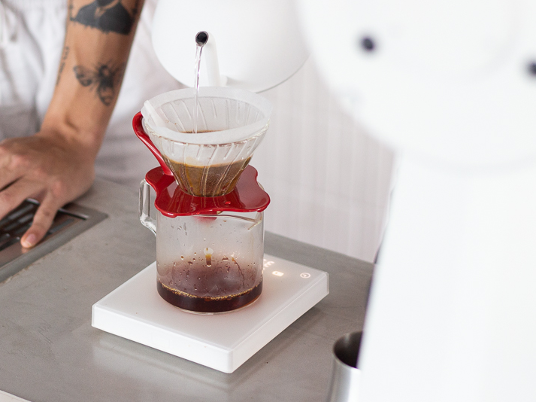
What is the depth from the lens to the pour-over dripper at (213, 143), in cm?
150.2
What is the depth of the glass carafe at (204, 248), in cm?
153.8
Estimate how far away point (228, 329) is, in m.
1.538
